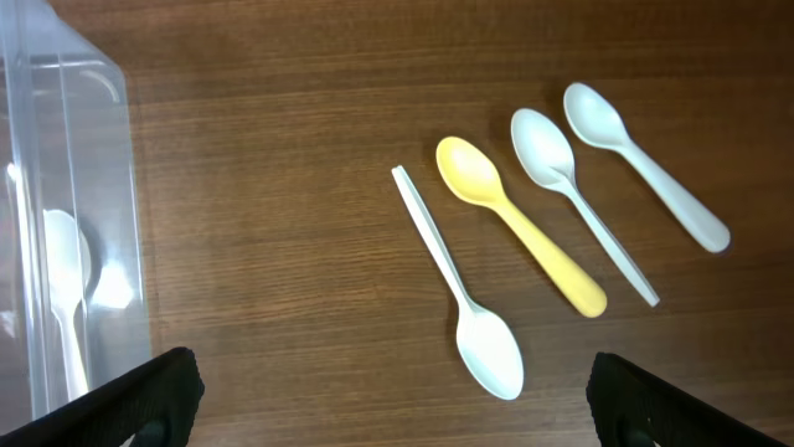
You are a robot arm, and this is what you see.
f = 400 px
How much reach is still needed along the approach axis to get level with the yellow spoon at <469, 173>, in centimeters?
19 cm.
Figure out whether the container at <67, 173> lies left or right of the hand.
Left.
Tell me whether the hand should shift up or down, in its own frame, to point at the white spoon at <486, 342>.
Down.
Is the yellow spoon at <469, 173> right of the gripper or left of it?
Right.
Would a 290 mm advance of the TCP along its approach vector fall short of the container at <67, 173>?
Nope.
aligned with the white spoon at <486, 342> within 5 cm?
Nope.
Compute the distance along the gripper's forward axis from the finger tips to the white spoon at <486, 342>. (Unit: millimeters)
136 mm.
